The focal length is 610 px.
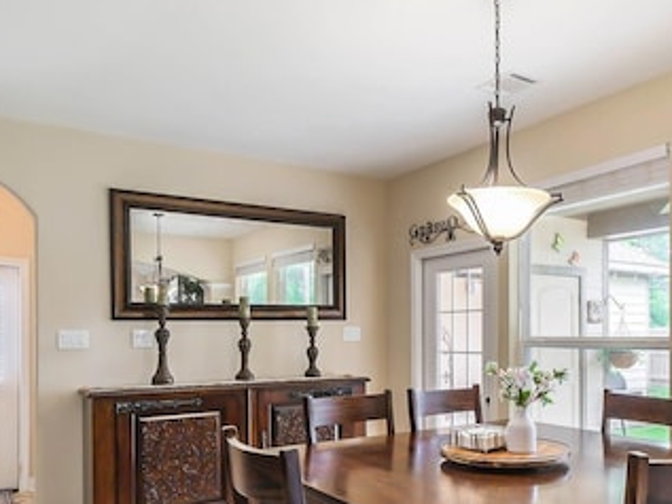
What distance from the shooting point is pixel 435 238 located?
4440mm

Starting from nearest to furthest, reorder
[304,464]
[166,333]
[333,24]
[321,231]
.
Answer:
[304,464], [333,24], [166,333], [321,231]

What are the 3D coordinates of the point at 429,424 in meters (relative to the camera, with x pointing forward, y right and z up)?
(4.48, 0.72, -1.33)

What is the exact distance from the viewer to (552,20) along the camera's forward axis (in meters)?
2.50

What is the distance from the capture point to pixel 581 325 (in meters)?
3.41

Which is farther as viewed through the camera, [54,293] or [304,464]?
[54,293]

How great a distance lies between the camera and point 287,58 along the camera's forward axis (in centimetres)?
299

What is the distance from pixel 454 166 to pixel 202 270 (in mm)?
1886

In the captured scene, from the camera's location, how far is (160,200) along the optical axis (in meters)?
4.19

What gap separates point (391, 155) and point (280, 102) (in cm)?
114

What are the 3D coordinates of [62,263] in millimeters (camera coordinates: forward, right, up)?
(3904, -1610, -98)

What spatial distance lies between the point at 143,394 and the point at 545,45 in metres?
2.82

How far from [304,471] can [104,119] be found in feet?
8.95

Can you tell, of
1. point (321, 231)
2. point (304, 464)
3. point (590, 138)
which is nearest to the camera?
point (304, 464)

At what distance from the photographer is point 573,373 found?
3429 millimetres

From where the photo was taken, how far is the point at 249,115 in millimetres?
3724

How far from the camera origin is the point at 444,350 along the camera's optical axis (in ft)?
14.4

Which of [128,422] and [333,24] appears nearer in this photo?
[333,24]

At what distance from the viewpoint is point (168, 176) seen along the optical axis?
14.0 feet

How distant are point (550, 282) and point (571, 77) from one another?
1243mm

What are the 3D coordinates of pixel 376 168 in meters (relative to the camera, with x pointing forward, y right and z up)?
(4.74, 0.33, 0.61)

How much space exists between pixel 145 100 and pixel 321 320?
1.94 metres

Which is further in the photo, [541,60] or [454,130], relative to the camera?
[454,130]
